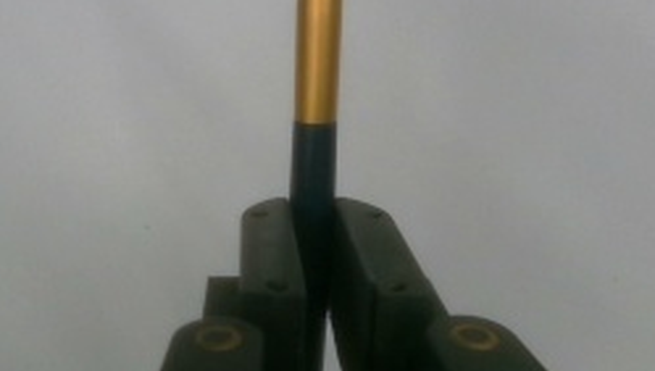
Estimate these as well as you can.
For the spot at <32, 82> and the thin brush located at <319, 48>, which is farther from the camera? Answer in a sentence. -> Of the spot at <32, 82> and the thin brush located at <319, 48>, the one with the larger depth is the spot at <32, 82>.
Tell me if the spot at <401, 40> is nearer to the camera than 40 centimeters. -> Yep
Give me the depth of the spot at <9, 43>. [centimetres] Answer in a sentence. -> The spot at <9, 43> has a depth from the camera of 17.5 centimeters.
